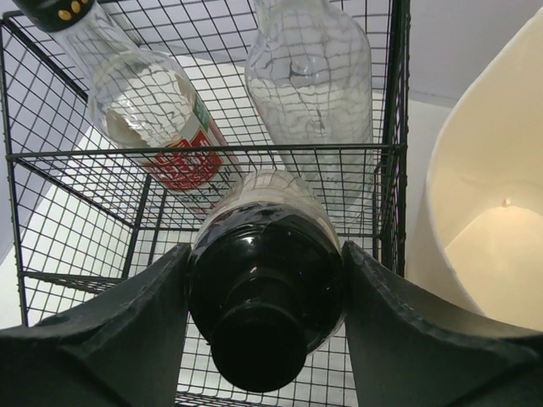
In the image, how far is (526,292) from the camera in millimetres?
313

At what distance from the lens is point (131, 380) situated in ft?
0.243

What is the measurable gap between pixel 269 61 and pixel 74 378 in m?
0.163

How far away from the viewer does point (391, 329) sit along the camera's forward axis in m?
0.080

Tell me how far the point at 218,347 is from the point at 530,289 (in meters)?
0.325

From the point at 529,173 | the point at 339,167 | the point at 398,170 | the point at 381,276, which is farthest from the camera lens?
the point at 529,173

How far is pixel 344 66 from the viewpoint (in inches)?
6.88

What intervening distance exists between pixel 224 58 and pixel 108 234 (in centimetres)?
27.1

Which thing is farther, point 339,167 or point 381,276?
point 339,167

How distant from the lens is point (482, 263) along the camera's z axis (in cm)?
33.1

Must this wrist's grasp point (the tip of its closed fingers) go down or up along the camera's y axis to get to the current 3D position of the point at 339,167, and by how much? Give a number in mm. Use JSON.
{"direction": "up", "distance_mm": 41}

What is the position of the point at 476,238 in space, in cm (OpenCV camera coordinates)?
(19.2, 3.3, 34.1)

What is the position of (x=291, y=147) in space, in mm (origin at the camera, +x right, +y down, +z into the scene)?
(11, -31, 200)

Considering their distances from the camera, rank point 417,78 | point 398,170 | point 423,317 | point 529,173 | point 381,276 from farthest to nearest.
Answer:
point 417,78, point 529,173, point 398,170, point 381,276, point 423,317

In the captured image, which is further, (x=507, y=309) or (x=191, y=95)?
(x=507, y=309)

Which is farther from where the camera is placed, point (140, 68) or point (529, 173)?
point (529, 173)

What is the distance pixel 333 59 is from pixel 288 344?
0.133 m

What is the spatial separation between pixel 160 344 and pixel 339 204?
23.6cm

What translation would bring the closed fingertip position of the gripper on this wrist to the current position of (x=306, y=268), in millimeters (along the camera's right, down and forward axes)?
(13, 1, -34)

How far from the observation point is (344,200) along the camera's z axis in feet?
0.996

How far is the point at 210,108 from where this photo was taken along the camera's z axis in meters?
0.467

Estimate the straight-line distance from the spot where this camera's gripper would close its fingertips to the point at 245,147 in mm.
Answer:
76

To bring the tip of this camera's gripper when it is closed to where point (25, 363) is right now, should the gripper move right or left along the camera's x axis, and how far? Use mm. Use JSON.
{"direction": "left", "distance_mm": 30}

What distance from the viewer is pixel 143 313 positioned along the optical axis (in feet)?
0.270

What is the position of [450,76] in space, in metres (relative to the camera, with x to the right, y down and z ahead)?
(0.188, -0.133, 0.383)

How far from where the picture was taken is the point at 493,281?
32.3 centimetres

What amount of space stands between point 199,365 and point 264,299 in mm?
291
